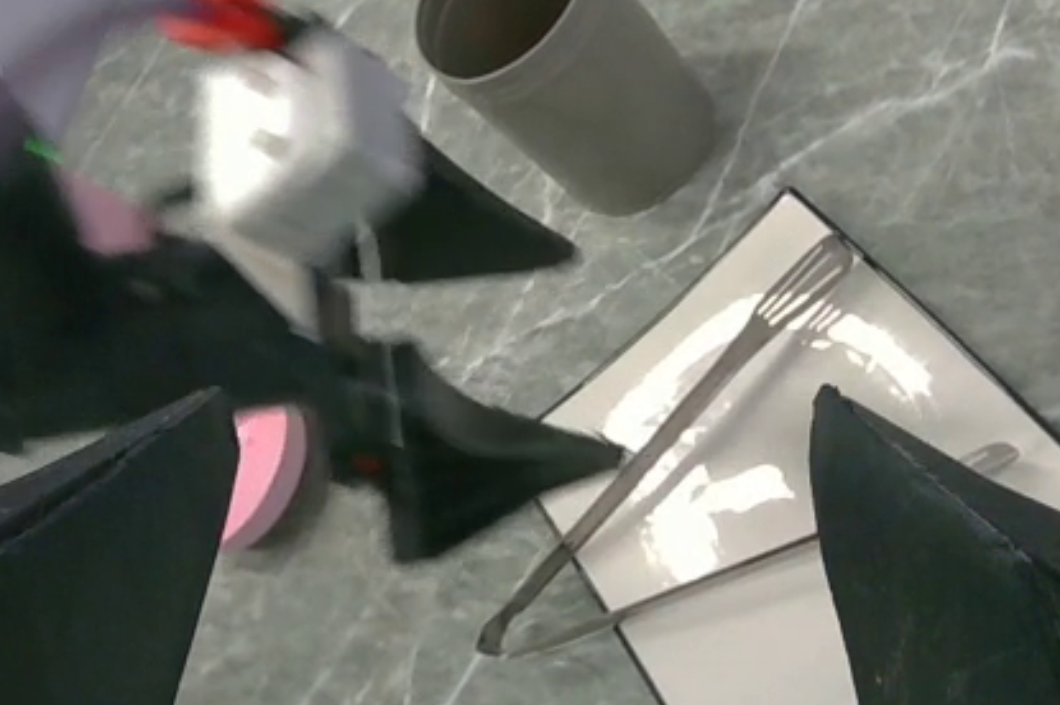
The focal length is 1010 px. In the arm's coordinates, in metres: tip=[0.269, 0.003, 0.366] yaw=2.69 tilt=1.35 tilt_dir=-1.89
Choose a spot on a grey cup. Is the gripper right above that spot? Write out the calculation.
Grey cup: at (598, 90)
Spot straight below the gripper: (965, 639)
Error right in the picture ≈ -0.115 m
Error up in the picture ≈ 0.259 m
Picture right, in the arm's axes = (cos(yaw), sin(yaw)) = (cos(2.69), sin(2.69)) = (-0.900, 0.436)
Picture up, in the arm's axes = (-sin(yaw), cos(yaw)) = (-0.436, -0.900)
Move = error right × picture right + error up × picture up = -0.115 × (-0.900, 0.436) + 0.259 × (-0.436, -0.900) = (-0.009, -0.283) m
Target = tip + move = (0.269, 0.003) + (-0.009, -0.283) = (0.260, -0.280) m
Length of the move = √((-0.009)² + (-0.283)²) = 0.283 m
Lined up (within 0.02 m)? 0.283 ≥ 0.02, so no
